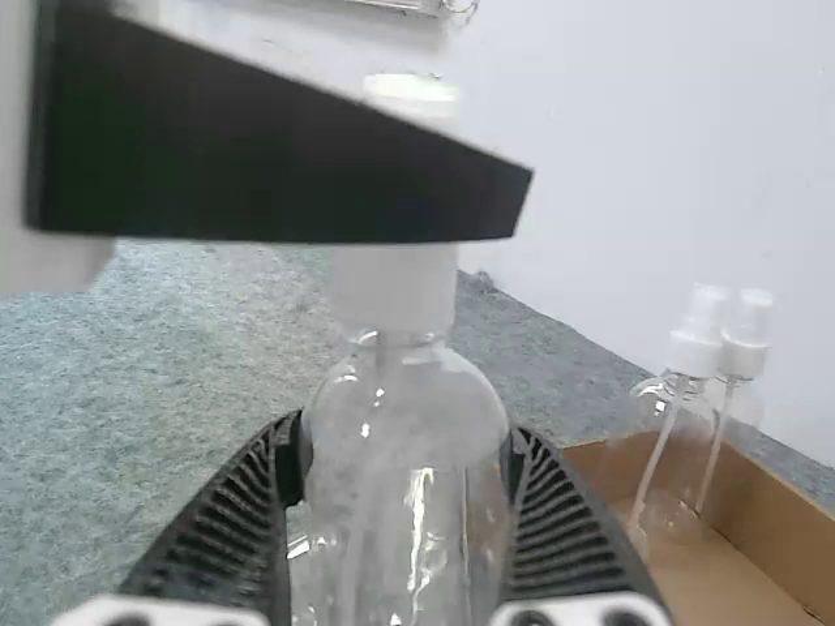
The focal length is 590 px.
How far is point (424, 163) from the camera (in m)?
0.08
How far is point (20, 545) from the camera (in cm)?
29.0
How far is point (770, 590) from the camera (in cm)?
31.4
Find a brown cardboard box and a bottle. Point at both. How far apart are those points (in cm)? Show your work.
Brown cardboard box: at (758, 567), depth ≈ 32.8 cm
Bottle: at (405, 424), depth ≈ 10.8 cm
Offset across the image ≈ 22.3 cm
Depth offset = 32.8 - 10.8 = 22.0 cm
Straight-line distance = √(offset across the image² + depth offset²) = √(22.3² + 22.0²) = 31.3 cm
